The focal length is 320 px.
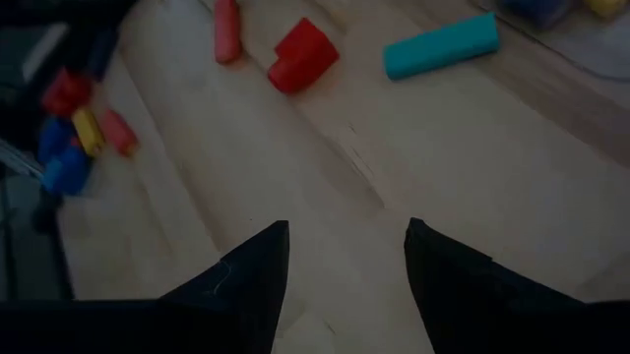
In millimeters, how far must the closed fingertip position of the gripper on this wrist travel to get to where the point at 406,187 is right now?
127

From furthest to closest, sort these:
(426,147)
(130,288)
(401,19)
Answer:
(130,288)
(401,19)
(426,147)

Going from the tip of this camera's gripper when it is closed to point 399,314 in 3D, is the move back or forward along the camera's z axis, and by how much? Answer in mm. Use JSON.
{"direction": "forward", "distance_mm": 98}

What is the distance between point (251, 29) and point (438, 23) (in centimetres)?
19.1

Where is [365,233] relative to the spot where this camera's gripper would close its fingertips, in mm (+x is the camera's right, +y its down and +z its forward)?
(24, 21, 121)

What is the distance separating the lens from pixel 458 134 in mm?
217

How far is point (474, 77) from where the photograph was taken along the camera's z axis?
221mm

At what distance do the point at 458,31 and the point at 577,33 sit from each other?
7.0 centimetres

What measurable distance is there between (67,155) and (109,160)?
0.168ft

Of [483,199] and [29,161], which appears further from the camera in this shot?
[29,161]

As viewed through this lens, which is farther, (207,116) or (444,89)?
(207,116)

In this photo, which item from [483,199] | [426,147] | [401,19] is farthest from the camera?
[401,19]

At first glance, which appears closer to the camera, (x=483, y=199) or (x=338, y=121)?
(x=483, y=199)

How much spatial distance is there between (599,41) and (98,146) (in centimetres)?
50.2

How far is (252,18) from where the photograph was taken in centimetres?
33.9

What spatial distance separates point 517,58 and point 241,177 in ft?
0.764

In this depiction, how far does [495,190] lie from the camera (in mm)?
199

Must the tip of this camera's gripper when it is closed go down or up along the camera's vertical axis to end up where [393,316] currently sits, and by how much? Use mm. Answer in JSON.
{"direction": "down", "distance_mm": 72}

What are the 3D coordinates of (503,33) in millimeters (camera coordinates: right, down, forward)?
(129, -100, 220)

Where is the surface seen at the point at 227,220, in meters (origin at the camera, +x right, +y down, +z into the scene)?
(-0.081, 0.038, 0.289)

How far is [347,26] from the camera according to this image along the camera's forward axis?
28.1cm

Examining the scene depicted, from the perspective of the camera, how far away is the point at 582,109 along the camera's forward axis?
189 mm

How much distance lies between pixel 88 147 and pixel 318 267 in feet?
1.133

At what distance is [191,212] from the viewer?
311 millimetres

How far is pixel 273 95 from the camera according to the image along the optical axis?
0.300 metres

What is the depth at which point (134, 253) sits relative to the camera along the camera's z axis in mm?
335

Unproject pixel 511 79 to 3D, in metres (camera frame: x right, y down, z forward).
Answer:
(0.128, -0.066, 0.210)
